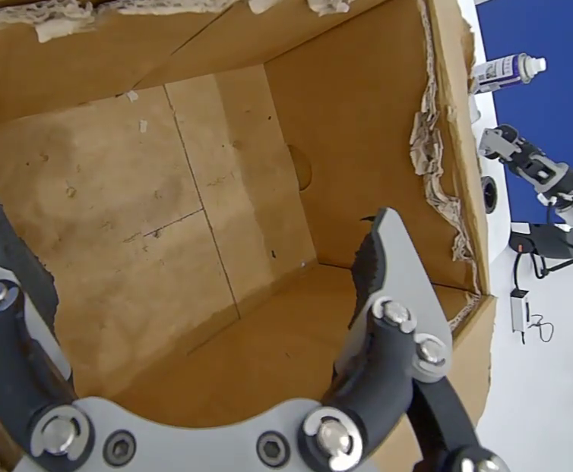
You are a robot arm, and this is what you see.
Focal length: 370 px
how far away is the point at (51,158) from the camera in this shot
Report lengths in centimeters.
21.0 cm
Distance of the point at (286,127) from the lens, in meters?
0.344 m
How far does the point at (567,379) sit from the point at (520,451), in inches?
31.3 in
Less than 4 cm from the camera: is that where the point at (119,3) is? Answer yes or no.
No
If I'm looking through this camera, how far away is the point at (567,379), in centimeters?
316.8 cm
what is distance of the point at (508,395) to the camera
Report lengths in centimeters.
258.9 cm
